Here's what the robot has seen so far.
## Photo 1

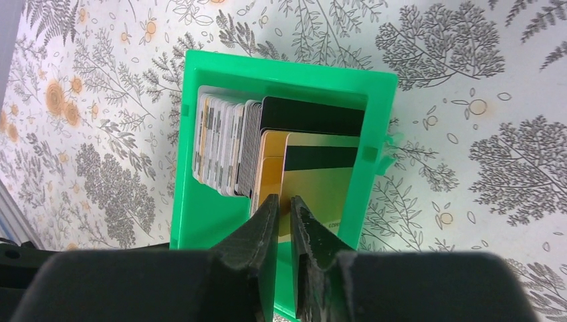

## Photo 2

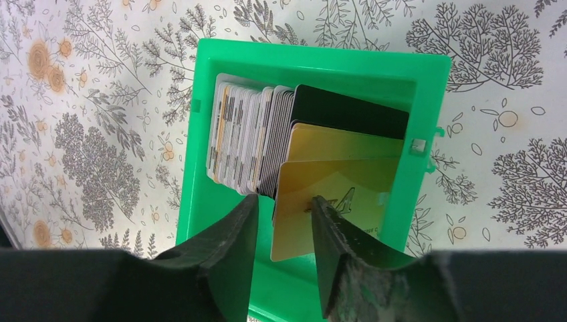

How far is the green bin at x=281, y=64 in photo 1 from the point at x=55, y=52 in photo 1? 379 mm
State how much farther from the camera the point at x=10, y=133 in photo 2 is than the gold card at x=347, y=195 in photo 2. 229 mm
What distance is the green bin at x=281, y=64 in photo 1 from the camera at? 140 mm
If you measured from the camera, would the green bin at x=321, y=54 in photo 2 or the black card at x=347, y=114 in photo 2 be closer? The green bin
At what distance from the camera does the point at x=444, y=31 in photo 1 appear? 175 mm
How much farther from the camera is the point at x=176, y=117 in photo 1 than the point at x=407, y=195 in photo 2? 169 mm
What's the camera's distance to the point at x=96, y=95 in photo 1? 338 mm
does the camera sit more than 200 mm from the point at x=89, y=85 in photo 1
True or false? True
